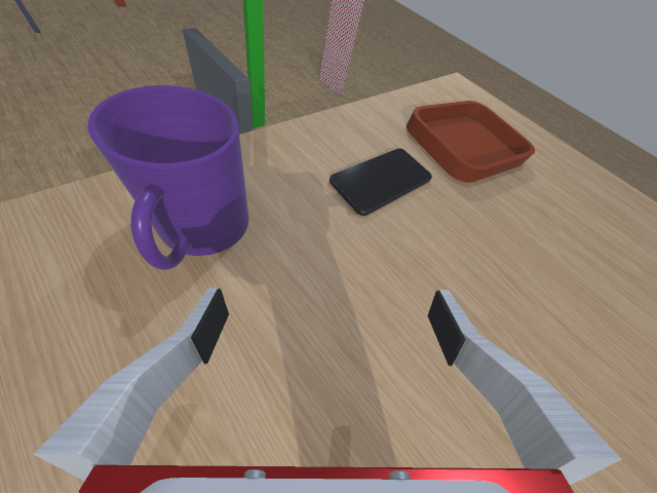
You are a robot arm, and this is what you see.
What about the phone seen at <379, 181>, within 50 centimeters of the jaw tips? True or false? True
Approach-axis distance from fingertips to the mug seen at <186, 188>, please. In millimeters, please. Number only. 62
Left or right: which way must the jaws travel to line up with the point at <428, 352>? right
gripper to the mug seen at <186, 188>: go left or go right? left
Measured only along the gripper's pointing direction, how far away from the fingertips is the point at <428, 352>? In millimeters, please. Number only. 43
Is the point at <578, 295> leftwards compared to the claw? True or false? False
